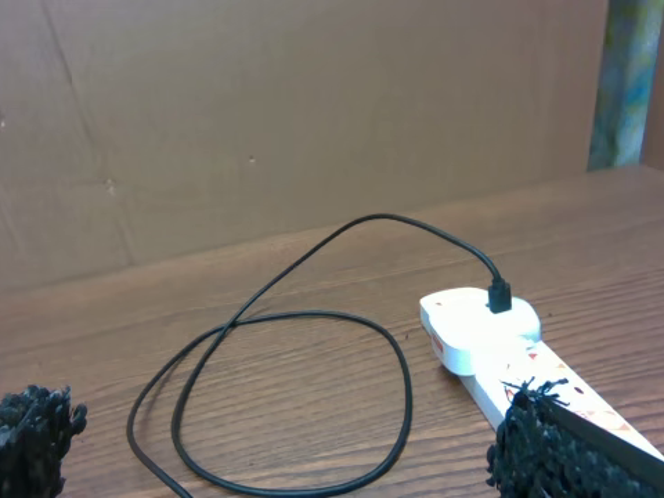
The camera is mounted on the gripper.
Query: Robot, how far forward along the gripper's axis is the strip seen at (475, 339) from your fingertips?
Result: approximately 173 mm
Query: Is the strip seen at (475, 339) to the gripper's left or to its right?
Result: right
